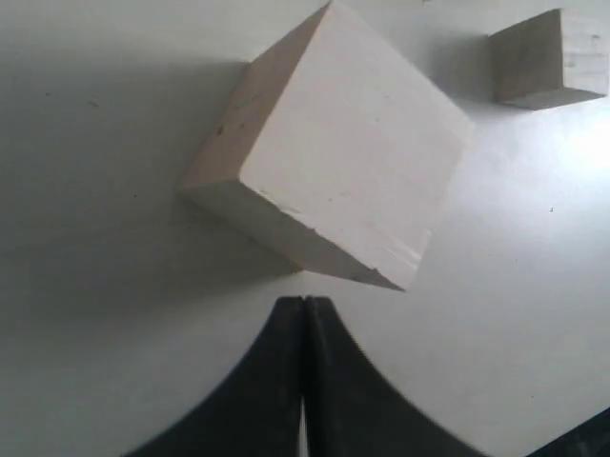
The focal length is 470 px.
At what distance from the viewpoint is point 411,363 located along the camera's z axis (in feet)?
0.915

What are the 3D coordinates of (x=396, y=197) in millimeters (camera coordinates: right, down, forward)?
(34, -4, 170)

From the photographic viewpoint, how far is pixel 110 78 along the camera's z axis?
0.204m

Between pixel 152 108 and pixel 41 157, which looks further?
pixel 152 108

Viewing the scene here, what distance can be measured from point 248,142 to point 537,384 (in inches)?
11.63

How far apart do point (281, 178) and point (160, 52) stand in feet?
0.351

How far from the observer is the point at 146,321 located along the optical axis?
0.207 meters

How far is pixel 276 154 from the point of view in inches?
5.86

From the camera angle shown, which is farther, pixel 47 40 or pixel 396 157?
pixel 47 40

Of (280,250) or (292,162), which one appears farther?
(280,250)

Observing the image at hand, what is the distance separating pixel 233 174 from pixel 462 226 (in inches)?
7.87

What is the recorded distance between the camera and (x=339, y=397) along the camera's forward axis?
7.3 centimetres

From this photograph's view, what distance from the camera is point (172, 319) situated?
0.212m

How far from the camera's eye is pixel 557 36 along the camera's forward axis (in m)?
0.288

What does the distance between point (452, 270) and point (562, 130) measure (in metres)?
0.153

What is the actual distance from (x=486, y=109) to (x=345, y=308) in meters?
0.169

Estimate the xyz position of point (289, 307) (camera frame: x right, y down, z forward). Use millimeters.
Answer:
(-3, 23, 107)

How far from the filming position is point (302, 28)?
17.6cm

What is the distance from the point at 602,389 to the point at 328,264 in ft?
1.022

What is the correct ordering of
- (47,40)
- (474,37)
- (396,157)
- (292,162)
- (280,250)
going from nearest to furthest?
1. (292,162)
2. (396,157)
3. (47,40)
4. (280,250)
5. (474,37)

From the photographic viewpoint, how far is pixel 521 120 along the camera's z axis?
0.335m

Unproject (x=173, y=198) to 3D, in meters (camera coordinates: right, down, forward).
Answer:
(-0.059, -0.004, 0.214)

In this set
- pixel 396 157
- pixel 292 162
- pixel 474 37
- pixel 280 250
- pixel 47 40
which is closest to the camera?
pixel 292 162
